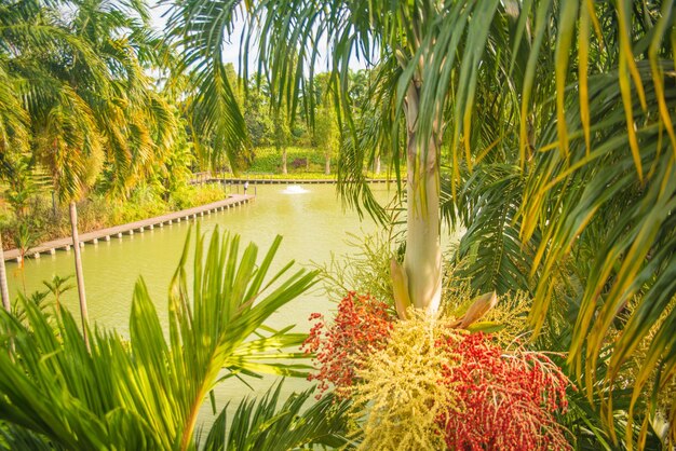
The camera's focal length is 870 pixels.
Question: How wide is the palm tree trunk at (421,216), so I know how far to open the claw (cm)?
Answer: 16 cm

Question: what is distance of the palm tree trunk at (421,216) to the camera
I need it in cm.
Answer: 416 cm

